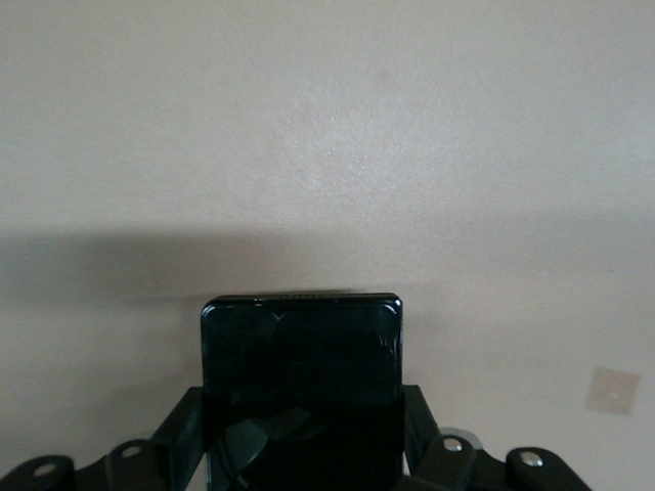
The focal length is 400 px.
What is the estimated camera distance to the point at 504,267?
0.630 feet

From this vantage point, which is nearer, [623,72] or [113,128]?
[113,128]

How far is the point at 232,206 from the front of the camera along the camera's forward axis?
0.167 meters

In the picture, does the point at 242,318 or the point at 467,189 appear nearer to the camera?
the point at 242,318

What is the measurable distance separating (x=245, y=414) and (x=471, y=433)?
4.80 inches

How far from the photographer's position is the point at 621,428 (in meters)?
0.214

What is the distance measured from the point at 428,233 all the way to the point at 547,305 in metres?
0.075

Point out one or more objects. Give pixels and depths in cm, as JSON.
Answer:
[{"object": "long slim black phone", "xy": [302, 359], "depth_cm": 13.6}]

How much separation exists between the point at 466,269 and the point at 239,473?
0.129m

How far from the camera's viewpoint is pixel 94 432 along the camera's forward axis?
0.165 meters

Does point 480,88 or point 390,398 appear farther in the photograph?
point 480,88

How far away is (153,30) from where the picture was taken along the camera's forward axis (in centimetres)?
15.4

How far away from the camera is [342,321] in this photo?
13.6 centimetres

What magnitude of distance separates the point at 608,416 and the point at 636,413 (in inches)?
0.68

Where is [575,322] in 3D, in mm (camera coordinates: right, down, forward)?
(126, 37, 202)

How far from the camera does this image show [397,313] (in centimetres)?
13.6

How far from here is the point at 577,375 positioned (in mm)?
206

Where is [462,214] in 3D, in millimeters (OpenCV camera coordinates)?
(61, -17, 185)
